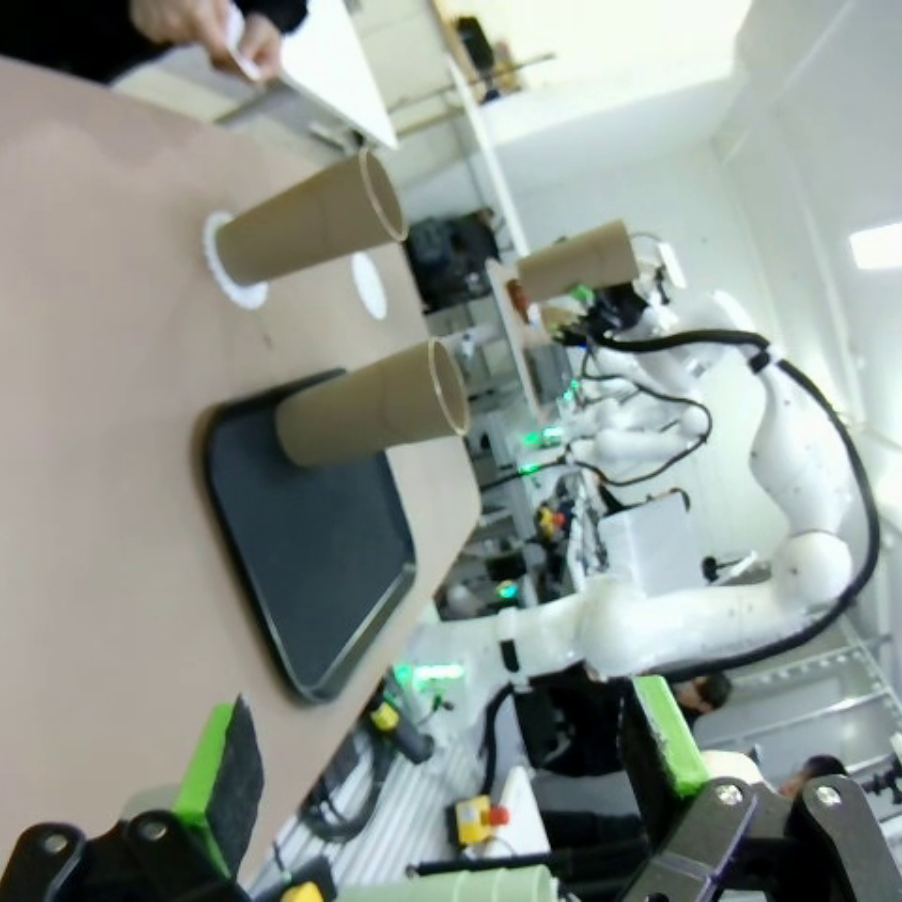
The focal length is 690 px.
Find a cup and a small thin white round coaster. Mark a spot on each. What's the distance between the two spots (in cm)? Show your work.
Cup: at (404, 399), depth ≈ 55.6 cm
Small thin white round coaster: at (247, 295), depth ≈ 62.4 cm
Difference across the image ≈ 18.1 cm
Depth difference = 62.4 - 55.6 = 6.8 cm
Total distance = √(difference across the image² + depth difference²) = √(18.1² + 6.8²) = 19.3 cm
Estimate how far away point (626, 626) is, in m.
0.949
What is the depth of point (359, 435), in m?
0.585
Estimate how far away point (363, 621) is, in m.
0.679
